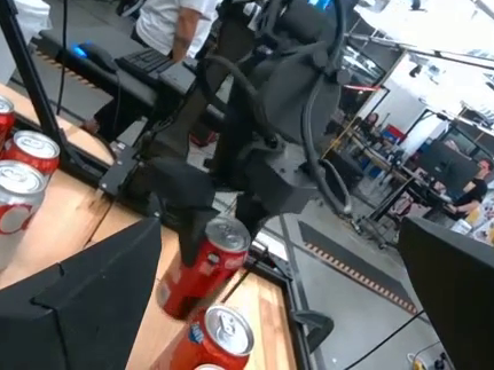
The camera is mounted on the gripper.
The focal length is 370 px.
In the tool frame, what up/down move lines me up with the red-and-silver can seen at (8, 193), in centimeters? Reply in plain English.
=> The up/down offset of the red-and-silver can seen at (8, 193) from the tool axis, in the end effector's frame, is 10.3 cm down.
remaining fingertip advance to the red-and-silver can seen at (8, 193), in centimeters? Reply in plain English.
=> Measured along the approach axis, the fingertips are short of the red-and-silver can seen at (8, 193) by 24.8 cm.
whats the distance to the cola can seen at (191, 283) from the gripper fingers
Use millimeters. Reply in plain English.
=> The gap from the gripper tips to the cola can seen at (191, 283) is around 298 mm.
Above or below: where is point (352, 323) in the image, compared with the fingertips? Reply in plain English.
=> In the image, point (352, 323) is below the fingertips.
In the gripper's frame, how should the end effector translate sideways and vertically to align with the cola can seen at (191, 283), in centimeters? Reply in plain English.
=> To line the gripper up with the cola can seen at (191, 283) in its own frame, it should move 7.0 cm left and 19.1 cm down.
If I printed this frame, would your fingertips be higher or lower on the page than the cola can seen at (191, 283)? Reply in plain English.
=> The fingertips are higher in the frame.
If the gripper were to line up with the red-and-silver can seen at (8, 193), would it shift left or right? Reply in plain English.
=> The lateral correction needed for the red-and-silver can seen at (8, 193) is to the left.
